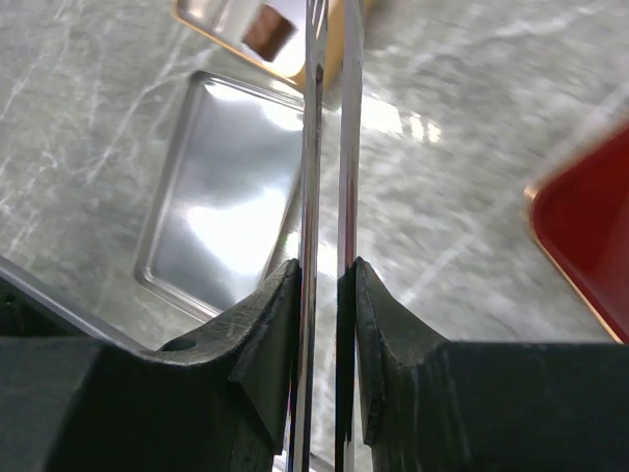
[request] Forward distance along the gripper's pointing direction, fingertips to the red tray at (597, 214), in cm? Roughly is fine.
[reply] 9 cm
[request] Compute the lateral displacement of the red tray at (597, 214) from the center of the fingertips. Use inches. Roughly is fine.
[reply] 7 in to the right
